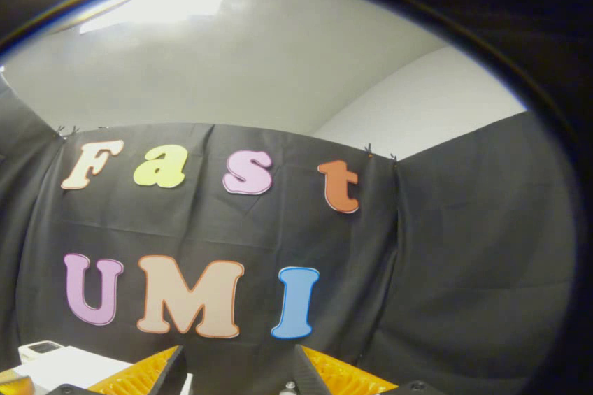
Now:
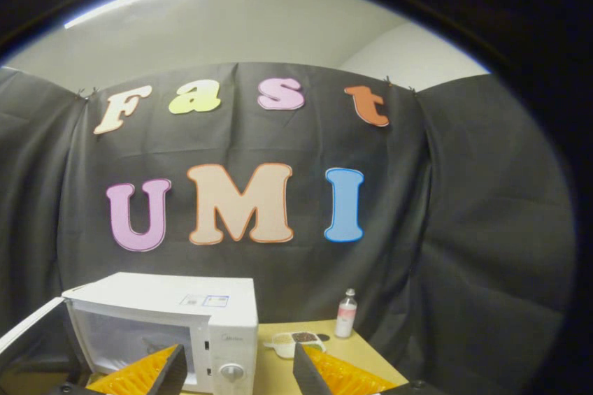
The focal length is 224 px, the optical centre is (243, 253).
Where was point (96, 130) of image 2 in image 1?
[64, 184]
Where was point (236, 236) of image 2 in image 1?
[182, 329]
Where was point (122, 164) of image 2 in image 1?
[81, 231]
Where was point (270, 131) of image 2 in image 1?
[230, 220]
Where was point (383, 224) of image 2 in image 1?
[334, 319]
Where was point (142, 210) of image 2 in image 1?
[96, 286]
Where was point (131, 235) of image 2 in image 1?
[84, 307]
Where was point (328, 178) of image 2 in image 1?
[281, 278]
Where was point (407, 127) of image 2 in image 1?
[377, 211]
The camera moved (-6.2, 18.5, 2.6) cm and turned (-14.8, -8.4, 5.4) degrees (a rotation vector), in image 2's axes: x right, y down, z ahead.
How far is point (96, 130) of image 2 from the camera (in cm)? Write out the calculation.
Match in image 1: (64, 184)
Lens distortion: too large to triangulate
Depth ~ 73.3 cm
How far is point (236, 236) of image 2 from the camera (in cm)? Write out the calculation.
Match in image 1: (182, 329)
Lens distortion: too large to triangulate
Depth ~ 81.0 cm
